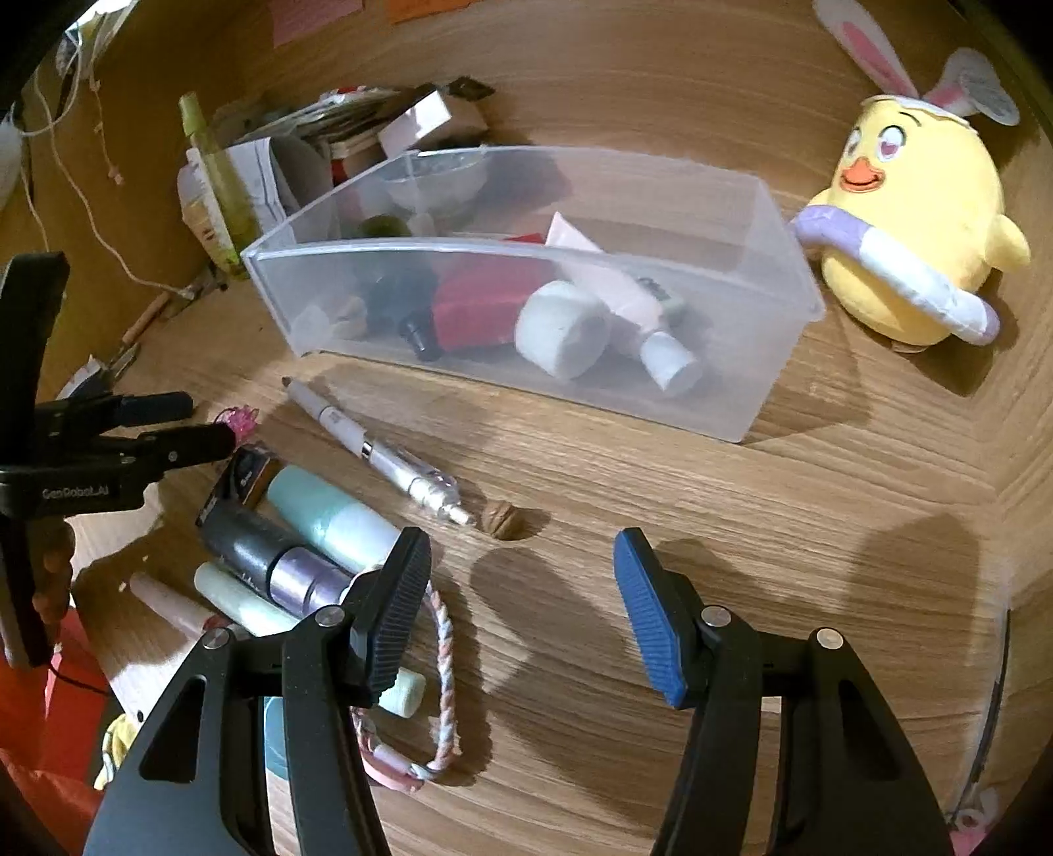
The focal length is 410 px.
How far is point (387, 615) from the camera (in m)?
0.075
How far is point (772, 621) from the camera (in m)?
0.110
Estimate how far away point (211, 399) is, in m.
0.213
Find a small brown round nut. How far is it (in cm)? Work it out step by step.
Pixel: (502, 521)
Edges: (483, 511), (520, 529)
Size in pixels = √((520 - 483)² + (529 - 511)²) = 41 px
True size ≈ 1.5 cm
Depth = focal length × true size / size in pixels = 410 × 1.5 / 41 = 15.0 cm
